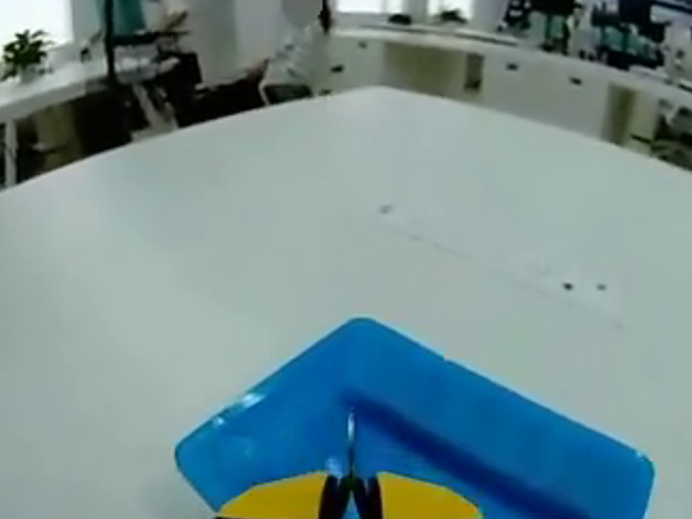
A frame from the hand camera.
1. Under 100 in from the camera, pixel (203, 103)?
Yes
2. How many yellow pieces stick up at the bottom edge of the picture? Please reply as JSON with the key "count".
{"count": 2}
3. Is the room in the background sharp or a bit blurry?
The background is a bit blurry.
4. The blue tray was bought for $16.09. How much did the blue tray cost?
The blue tray cost $16.09.
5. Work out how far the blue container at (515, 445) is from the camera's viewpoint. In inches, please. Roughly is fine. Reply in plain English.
Approximately 7 in.
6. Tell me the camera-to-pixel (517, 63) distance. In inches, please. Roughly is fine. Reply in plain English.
I'd estimate 89 in.
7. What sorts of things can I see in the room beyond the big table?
Plants, desks, cabinets and bright windows
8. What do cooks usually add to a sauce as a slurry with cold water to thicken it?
Cornstarch
